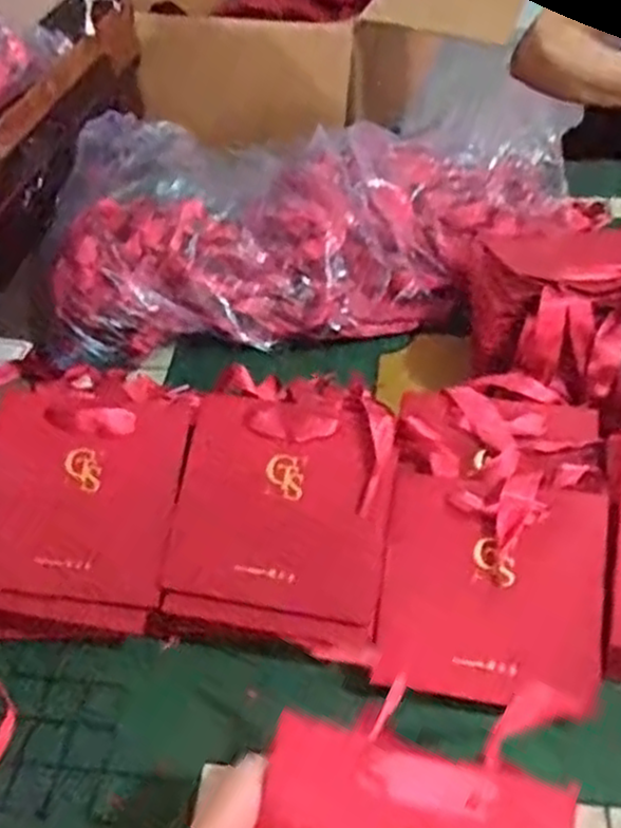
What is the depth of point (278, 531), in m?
0.523
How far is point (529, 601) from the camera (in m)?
0.490
